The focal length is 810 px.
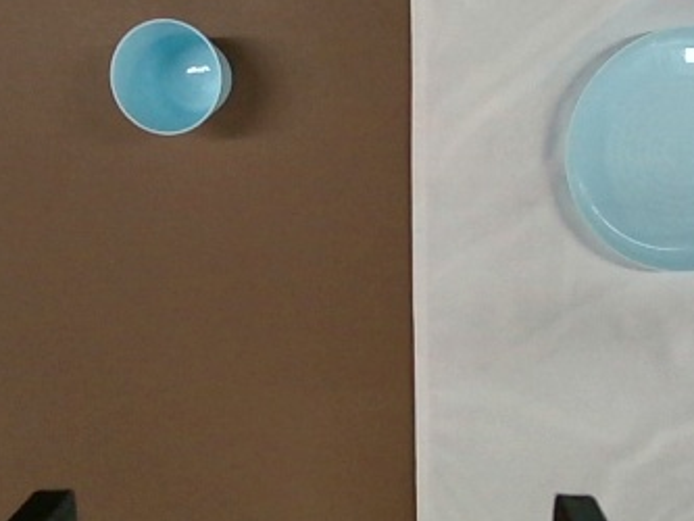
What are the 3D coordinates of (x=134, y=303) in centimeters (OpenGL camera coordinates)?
(-17.2, -3.4, -66.0)

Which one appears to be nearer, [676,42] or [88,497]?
[676,42]

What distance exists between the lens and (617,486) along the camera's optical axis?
26.34 inches

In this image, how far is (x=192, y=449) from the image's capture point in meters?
0.68

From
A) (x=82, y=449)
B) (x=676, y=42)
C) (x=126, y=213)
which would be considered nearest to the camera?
(x=676, y=42)

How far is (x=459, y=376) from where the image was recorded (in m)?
0.66

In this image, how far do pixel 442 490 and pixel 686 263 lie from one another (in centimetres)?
27.1

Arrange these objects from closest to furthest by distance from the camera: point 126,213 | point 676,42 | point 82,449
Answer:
point 676,42 → point 126,213 → point 82,449

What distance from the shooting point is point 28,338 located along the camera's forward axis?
672mm

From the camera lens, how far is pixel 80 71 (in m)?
0.62

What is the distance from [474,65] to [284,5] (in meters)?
0.15

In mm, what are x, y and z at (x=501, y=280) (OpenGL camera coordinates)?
(122, -15, -638)

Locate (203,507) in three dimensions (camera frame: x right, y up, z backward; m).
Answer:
(-0.122, -0.210, -0.695)

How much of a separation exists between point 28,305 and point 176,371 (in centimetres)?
13.2

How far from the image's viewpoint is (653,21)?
589 mm

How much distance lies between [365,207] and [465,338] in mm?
133

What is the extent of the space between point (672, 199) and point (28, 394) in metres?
0.54

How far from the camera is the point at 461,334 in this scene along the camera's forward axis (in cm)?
64.9

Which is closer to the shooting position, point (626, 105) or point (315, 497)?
point (626, 105)

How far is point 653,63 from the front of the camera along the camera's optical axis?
59.1 cm

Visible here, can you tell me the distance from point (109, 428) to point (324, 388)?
0.18m

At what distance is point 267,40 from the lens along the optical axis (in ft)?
2.01

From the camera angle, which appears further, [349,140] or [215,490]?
[215,490]
